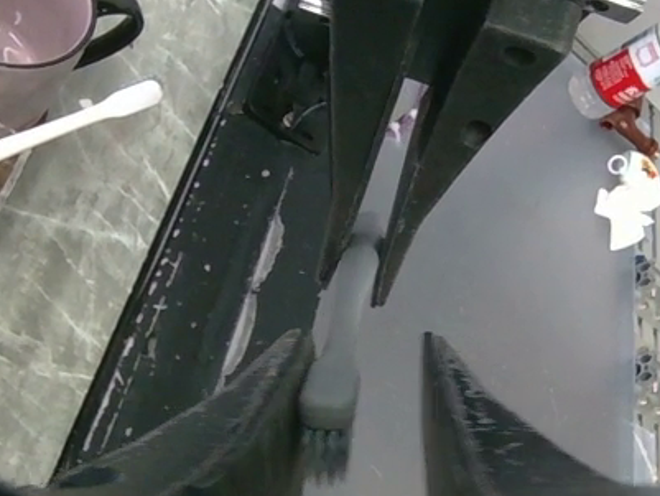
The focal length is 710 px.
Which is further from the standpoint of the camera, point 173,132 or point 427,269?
point 427,269

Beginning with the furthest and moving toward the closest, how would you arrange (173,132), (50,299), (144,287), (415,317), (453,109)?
(415,317) > (173,132) > (144,287) > (50,299) > (453,109)

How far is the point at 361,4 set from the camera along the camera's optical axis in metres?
0.163

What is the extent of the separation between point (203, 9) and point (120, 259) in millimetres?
222

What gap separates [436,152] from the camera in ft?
0.654

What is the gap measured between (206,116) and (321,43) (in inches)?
4.50

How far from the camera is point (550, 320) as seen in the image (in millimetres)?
674

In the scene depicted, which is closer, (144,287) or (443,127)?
(443,127)

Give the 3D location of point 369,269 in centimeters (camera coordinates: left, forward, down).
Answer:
(-1.3, 22.4, 0.7)

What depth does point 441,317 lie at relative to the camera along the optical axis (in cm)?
58.8

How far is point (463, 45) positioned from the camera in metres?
0.172

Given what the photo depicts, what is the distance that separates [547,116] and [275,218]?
16.37 inches

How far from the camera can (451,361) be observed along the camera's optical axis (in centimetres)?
12.0

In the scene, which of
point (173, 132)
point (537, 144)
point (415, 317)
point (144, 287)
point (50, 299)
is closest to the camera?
point (50, 299)

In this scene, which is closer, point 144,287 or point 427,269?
point 144,287

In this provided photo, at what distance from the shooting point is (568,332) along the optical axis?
68.7 centimetres

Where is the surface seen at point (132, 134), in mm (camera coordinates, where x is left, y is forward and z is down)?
(129, 487, -75)

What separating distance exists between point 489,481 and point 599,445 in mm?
655

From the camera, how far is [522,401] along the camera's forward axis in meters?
0.613

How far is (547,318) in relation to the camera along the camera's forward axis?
67.2 centimetres

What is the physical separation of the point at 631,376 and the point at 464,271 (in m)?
0.253

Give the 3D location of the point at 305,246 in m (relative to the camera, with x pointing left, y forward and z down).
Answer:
(0.017, 0.532, -0.001)

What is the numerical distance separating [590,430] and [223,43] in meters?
0.477
